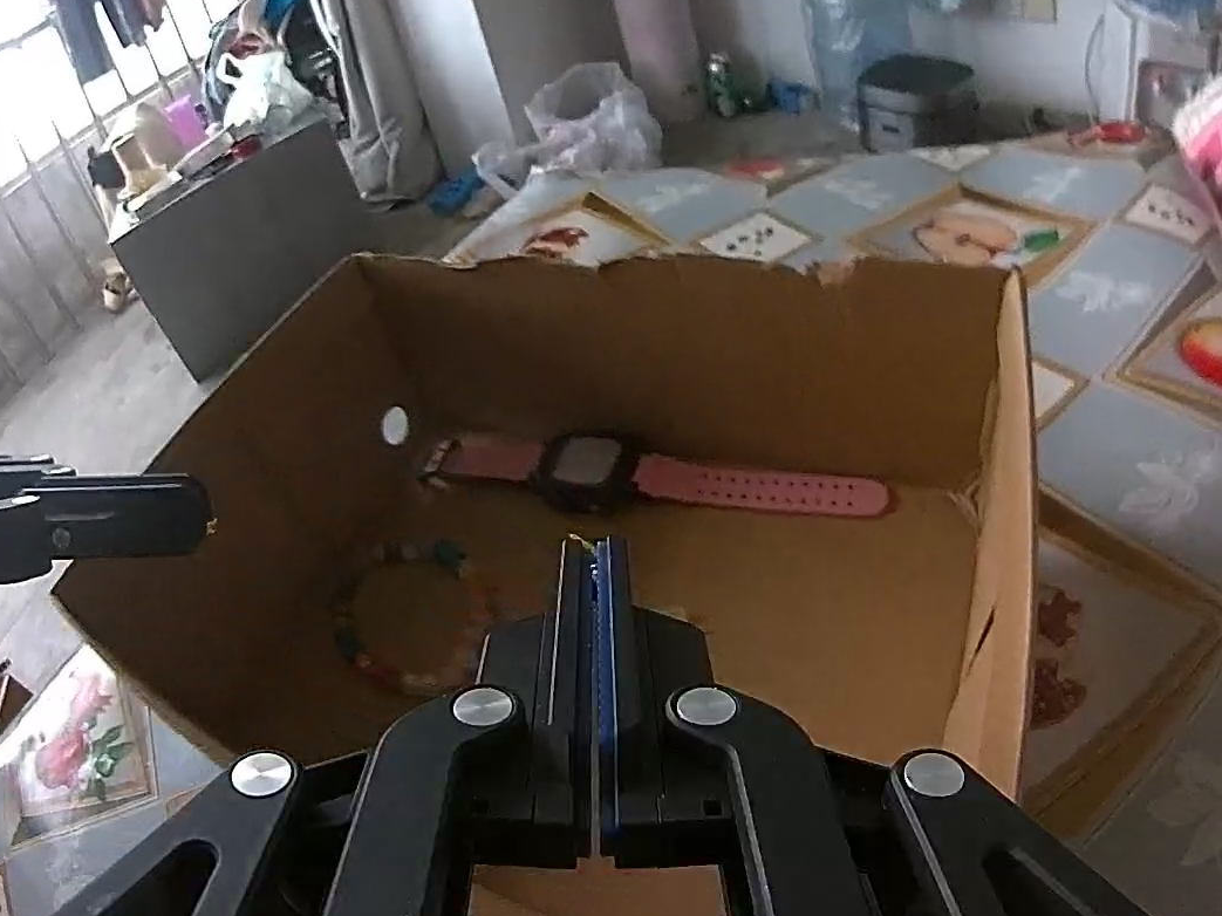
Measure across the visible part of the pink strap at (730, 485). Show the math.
Real size ≈ 11.3 cm
Edges: (635, 475), (889, 503)
Size in the image = sqrt((889 - 635)^2 + (503 - 475)^2) = 256 px
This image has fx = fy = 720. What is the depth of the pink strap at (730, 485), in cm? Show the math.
Depth = focal length * real size / size in the image = 720 * 11.3 / 256 = 31.8 cm
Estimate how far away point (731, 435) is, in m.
0.312
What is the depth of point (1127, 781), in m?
0.163
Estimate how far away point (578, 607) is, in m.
0.101
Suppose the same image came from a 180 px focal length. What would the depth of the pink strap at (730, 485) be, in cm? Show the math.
Depth = focal length * real size / size in the image = 180 * 11.3 / 256 = 7.9 cm
